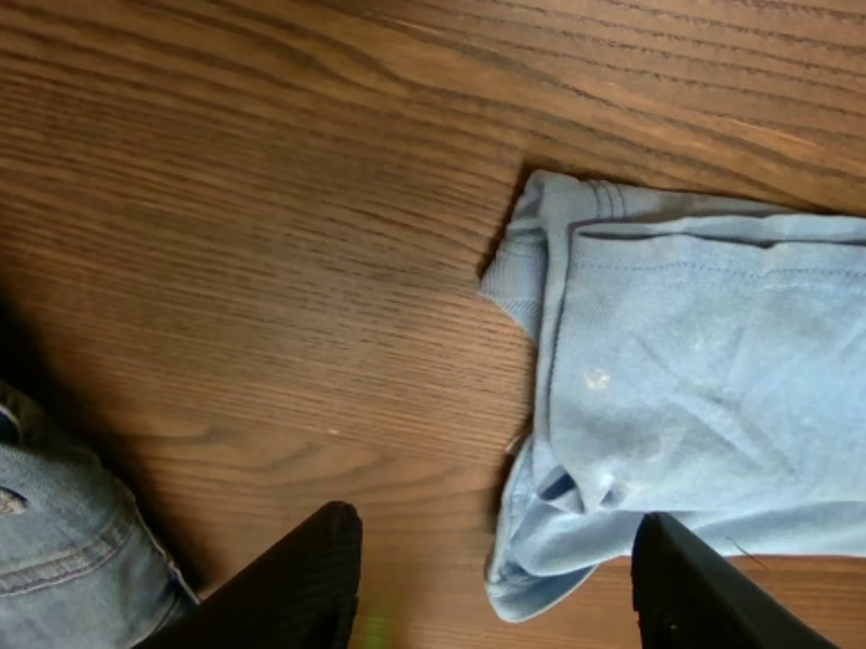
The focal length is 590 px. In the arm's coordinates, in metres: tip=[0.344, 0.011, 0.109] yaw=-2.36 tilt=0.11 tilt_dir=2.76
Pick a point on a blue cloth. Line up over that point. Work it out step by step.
Blue cloth: pixel (807, 370)
Where the gripper would land: (484, 241)
Offset right in the picture ≈ 0.125 m
Offset up in the picture ≈ -0.054 m
Picture right, in the arm's axes = (cos(yaw), sin(yaw)) = (cos(-2.36), sin(-2.36)) = (-0.710, -0.704)
Picture up, in the arm's axes = (-sin(yaw), cos(yaw)) = (0.704, -0.710)
Move = offset right × picture right + offset up × picture up = 0.125 × (-0.710, -0.704) + (-0.054) × (0.704, -0.710) = (-0.127, -0.050) m
New position = tip + move = (0.344, 0.011) + (-0.127, -0.050) = (0.217, -0.039) m
Distance to move = √((-0.127)² + (-0.050)²) = 0.136 m
Lined up before moving (within 0.02 m)? 0.136 ≥ 0.02, so no
